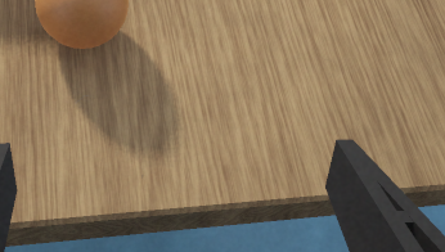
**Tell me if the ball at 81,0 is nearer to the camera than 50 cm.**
Yes.

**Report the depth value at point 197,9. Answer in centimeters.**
Seen from the camera, point 197,9 lies at a depth of 29.2 cm.

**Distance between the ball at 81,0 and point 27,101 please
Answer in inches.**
A straight line from the ball at 81,0 to point 27,101 would be 2.1 in long.

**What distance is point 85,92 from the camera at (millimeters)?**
In this image, the depth of point 85,92 is roughly 254 mm.

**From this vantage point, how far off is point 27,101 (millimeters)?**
From where the picture was taken, point 27,101 is about 245 mm away.

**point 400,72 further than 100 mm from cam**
Yes.

